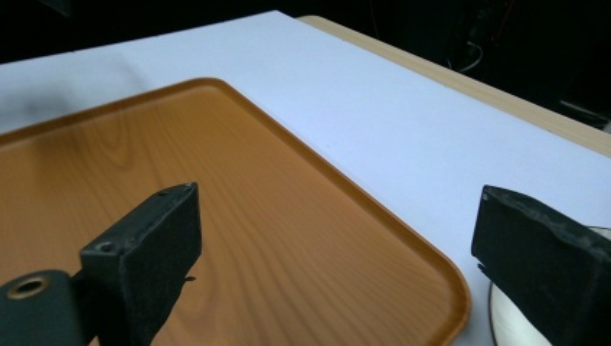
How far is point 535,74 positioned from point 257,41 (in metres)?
1.284

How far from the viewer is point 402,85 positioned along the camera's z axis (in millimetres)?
417

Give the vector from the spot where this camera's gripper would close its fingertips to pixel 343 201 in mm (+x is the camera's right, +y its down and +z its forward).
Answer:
(23, 17, 149)

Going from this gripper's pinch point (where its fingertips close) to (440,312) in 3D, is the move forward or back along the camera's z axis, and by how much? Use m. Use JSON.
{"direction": "forward", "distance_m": 0.081}

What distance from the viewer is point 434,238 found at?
0.785ft

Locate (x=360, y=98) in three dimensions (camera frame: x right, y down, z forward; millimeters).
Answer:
(70, -93, 393)

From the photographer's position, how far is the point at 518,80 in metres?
1.361

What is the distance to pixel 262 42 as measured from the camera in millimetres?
529

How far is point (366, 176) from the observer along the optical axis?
0.951 feet

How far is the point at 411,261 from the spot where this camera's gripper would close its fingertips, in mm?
138

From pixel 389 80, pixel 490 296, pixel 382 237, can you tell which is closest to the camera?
pixel 490 296

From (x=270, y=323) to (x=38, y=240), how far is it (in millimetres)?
190

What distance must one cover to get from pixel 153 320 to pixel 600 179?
37.7 centimetres

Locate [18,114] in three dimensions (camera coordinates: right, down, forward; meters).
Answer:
(-0.332, -0.067, 0.360)

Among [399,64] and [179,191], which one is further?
[399,64]

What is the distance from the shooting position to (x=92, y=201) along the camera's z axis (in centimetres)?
26.3

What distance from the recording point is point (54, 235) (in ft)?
0.777

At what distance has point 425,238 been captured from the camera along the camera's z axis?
9.41 inches

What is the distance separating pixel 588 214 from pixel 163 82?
48.1 cm

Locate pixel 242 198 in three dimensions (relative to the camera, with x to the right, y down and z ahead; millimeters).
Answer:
(-52, 21, 264)

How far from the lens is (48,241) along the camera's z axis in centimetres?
23.3

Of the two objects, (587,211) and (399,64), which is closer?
(587,211)

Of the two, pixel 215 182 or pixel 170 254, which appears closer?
pixel 170 254

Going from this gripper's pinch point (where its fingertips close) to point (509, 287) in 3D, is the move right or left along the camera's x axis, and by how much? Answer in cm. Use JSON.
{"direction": "right", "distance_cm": 4.4}

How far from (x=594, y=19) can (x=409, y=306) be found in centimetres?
137.1

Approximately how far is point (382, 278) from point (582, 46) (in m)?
1.378

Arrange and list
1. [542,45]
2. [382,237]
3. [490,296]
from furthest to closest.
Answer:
[542,45], [382,237], [490,296]
